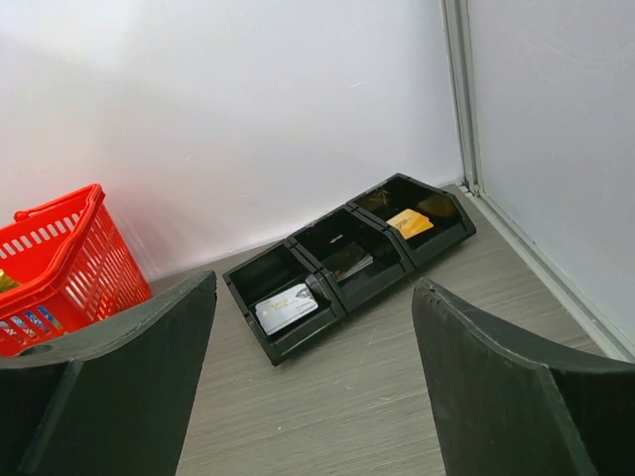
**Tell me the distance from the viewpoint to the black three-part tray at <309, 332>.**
52.1 cm

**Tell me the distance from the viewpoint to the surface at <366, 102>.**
70.8 cm

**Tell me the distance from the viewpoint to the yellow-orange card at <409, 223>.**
66.0 cm

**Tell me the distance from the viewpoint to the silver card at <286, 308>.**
59.0 cm

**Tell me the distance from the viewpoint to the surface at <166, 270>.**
86.5 cm

